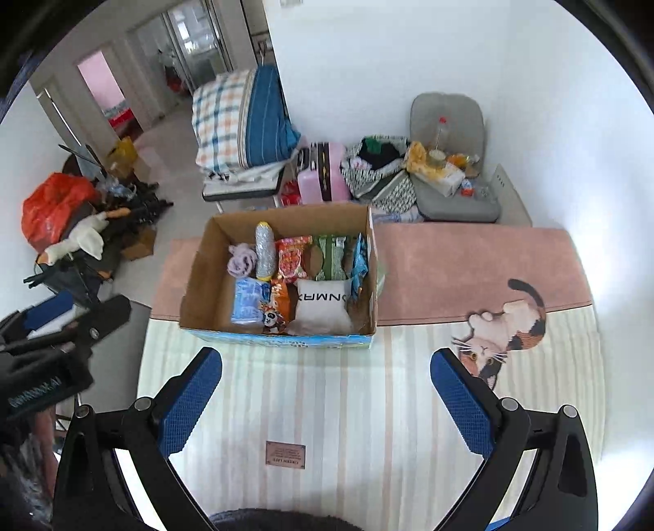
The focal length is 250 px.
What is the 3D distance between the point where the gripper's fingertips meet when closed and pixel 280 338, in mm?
250

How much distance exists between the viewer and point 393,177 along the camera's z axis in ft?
3.435

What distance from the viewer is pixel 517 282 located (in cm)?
46.0

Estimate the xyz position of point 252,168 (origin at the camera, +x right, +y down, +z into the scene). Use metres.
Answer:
(-0.344, -0.510, 1.085)

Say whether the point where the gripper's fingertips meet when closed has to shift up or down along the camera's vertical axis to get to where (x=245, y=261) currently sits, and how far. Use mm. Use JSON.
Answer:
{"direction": "up", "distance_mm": 66}

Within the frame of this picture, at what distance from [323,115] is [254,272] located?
2.981 feet

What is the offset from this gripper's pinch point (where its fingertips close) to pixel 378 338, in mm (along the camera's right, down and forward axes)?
(97, 78, 321)

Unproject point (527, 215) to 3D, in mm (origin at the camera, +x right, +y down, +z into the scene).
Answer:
(777, -237, 720)

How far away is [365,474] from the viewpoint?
33.4 cm

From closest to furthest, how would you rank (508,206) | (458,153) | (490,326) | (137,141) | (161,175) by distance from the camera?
(490,326) → (508,206) → (458,153) → (161,175) → (137,141)

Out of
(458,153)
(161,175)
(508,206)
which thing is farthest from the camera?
(161,175)

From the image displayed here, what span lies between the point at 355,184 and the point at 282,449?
3.285 ft

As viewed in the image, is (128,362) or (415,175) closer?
(128,362)

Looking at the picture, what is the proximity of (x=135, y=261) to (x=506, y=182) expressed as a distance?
2.414m

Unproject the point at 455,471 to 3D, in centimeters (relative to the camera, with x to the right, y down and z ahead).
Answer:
(23.7, 35.6, 30.7)

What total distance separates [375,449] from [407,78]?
1.253 m

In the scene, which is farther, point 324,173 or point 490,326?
point 324,173

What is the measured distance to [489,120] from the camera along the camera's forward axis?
0.850 metres

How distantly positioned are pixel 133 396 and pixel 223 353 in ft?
1.004

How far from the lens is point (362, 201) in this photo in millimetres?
1074

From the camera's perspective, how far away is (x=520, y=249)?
497 mm

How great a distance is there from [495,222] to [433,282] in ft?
2.498

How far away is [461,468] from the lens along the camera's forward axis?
30.8 cm

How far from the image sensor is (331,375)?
16.85 inches

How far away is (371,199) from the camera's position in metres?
1.042

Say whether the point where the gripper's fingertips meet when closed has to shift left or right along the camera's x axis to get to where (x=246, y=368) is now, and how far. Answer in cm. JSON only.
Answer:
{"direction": "left", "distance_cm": 15.3}

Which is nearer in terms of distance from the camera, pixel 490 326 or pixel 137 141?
pixel 490 326
